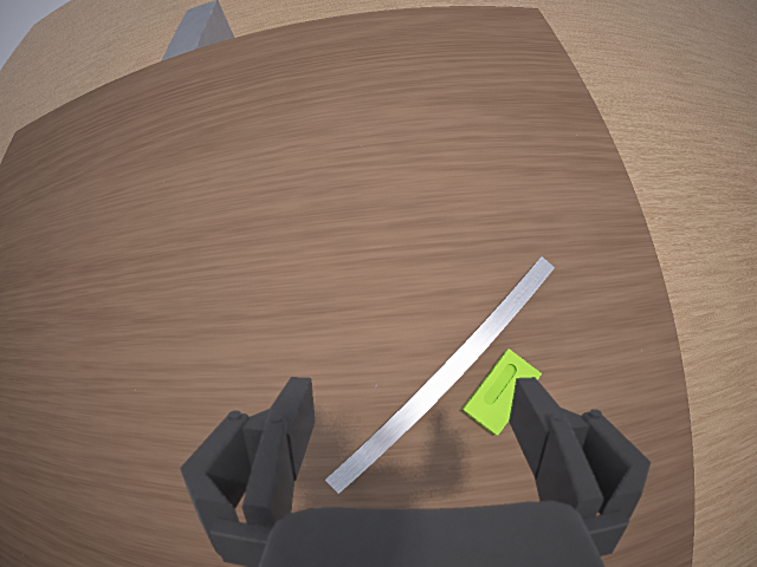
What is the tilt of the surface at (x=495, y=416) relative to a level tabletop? 0 deg
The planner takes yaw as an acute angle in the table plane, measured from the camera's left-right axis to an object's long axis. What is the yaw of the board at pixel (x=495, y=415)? 50 deg
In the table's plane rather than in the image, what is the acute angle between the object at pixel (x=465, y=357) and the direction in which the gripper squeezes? 46 deg
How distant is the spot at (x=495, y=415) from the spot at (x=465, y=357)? 2 in
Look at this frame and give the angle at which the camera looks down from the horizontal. 70 deg
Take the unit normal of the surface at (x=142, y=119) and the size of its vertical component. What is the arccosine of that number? 0 deg
